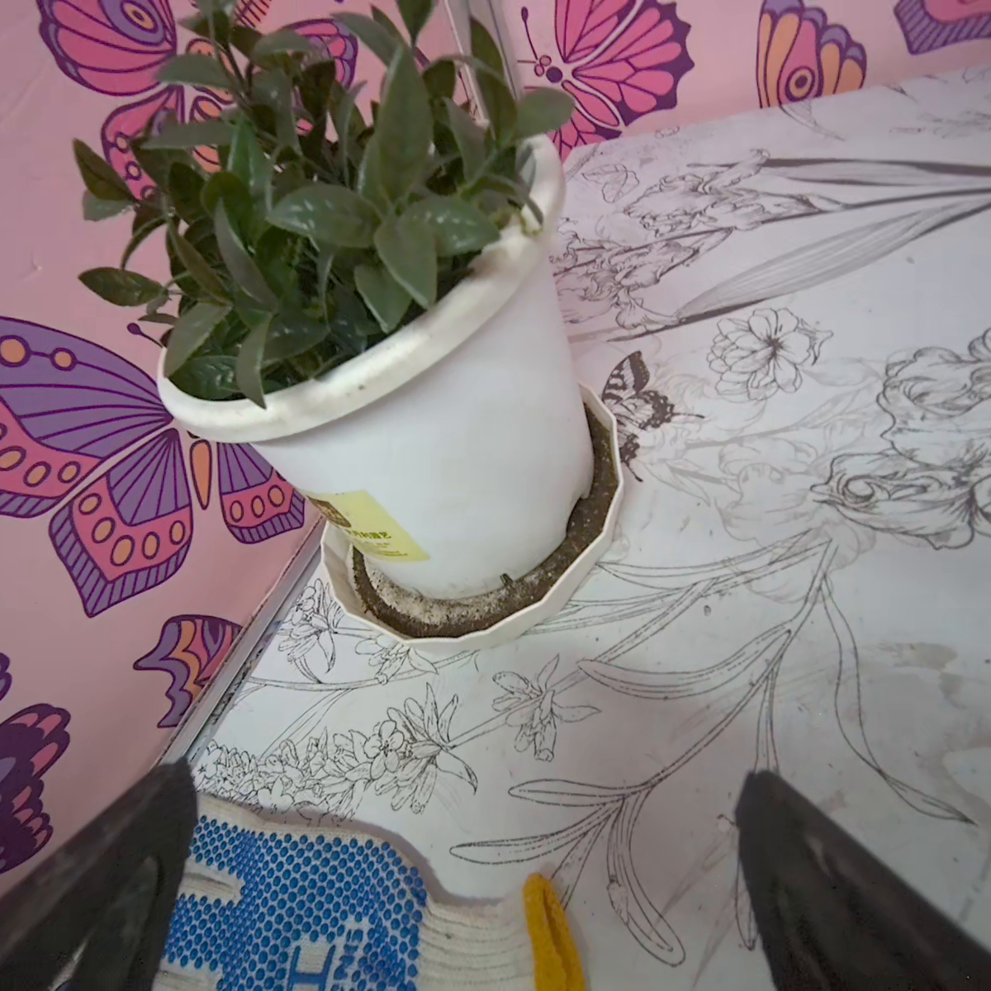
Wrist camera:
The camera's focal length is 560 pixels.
- What lateral correction lines the TCP up with the white flowerpot located at (436, 481)? Use mm. Format: JSON Count right as positive.
- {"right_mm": -11}
- In the gripper's frame of reference, is the blue-dotted glove located at (299, 891) up or down from the jaws' axis, and how much? Use mm. Format: JSON Positive means down.
- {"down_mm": 139}
- What advance is still needed to bring the fingertips level with the white flowerpot located at (436, 481)? Use mm. Format: JSON
- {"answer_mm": 118}
- what sideways move puts the gripper in line with the blue-dotted glove located at (299, 891)? Use mm. Format: JSON Positive means right.
- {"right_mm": -64}
